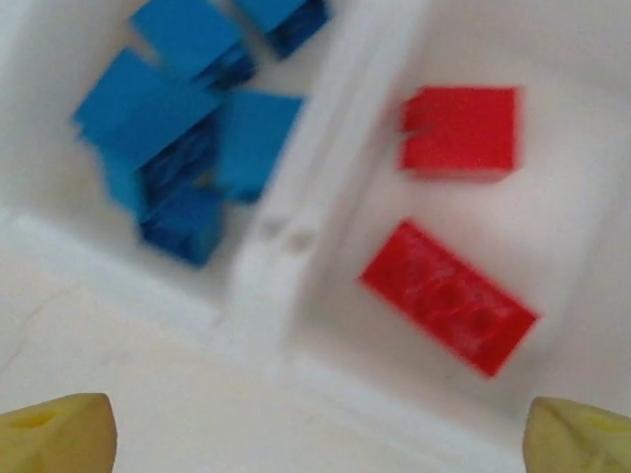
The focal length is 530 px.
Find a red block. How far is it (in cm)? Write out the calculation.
Location: (416, 273)
Edges: (381, 248), (515, 348)
Span in pixels = √((515 − 381)² + (348 − 248)²) = 167 px
Physical span ≈ 6.2 cm
Distance from the camera = focal length × physical span / span in pixels = 530 × 6.2 / 167 = 19.7 cm
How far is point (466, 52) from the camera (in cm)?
23.1
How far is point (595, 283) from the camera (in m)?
0.21
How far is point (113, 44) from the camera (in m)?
0.22
